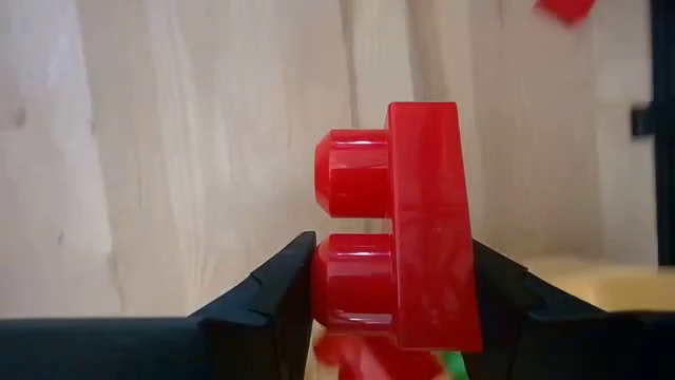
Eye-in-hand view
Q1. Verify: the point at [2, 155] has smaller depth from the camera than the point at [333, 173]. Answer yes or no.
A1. no

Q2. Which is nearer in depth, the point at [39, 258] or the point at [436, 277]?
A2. the point at [436, 277]

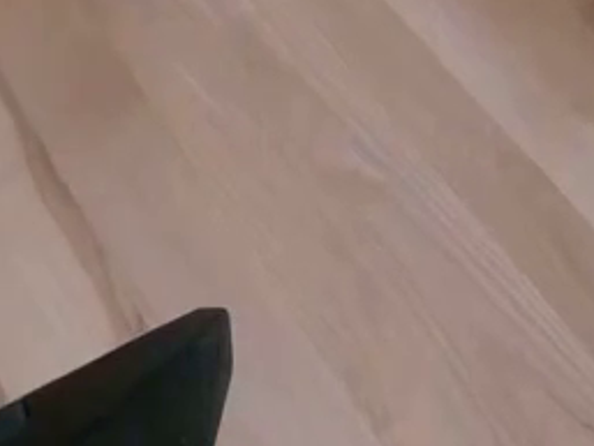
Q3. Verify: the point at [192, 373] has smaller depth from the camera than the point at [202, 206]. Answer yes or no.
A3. yes

